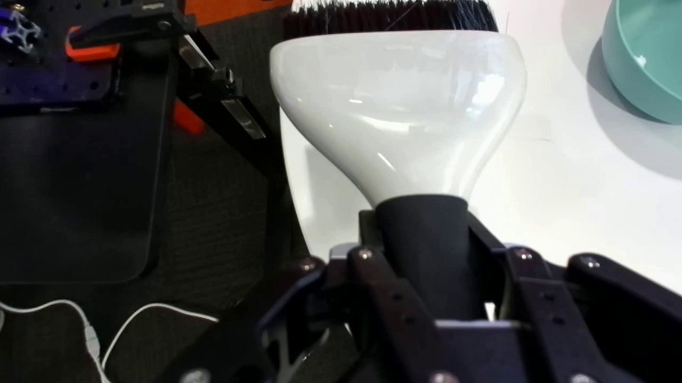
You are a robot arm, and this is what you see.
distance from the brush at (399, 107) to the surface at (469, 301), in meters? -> 0.078 meters
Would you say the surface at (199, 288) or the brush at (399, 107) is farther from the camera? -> the surface at (199, 288)
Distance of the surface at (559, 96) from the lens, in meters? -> 0.382 meters
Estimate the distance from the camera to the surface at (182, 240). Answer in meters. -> 1.246 meters
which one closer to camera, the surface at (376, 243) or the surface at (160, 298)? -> the surface at (376, 243)
